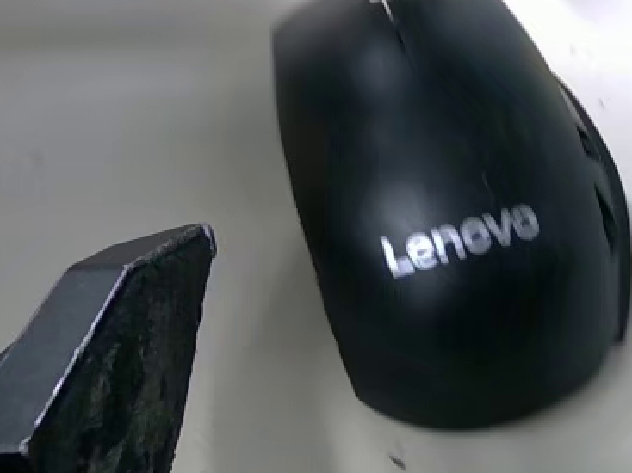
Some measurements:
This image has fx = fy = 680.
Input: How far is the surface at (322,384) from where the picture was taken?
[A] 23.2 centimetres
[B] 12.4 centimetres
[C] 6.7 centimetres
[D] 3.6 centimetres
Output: [B] 12.4 centimetres
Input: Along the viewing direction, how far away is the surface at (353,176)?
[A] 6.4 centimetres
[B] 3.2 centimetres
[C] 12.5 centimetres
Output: [C] 12.5 centimetres
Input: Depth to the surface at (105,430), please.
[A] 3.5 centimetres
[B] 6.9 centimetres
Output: [B] 6.9 centimetres
